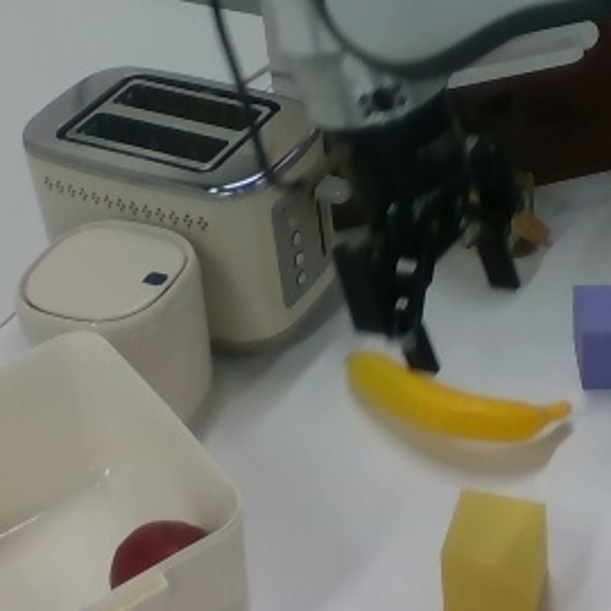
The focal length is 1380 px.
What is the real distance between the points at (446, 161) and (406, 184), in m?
0.027
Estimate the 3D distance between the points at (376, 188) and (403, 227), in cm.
3.0
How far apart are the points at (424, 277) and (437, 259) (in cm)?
2.3
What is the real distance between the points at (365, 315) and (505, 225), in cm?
12.0
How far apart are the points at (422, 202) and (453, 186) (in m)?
0.030
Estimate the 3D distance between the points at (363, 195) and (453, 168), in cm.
5.5
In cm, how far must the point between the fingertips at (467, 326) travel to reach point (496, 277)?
4.4
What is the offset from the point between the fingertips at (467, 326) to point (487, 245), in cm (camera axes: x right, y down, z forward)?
1.4, -5.0, 1.4
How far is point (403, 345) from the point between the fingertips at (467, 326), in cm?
6.0
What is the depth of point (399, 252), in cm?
80.3
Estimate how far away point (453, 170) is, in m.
0.788
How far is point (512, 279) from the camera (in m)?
0.880
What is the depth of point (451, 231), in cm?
83.0
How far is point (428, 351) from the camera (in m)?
0.819
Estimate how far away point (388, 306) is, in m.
0.788
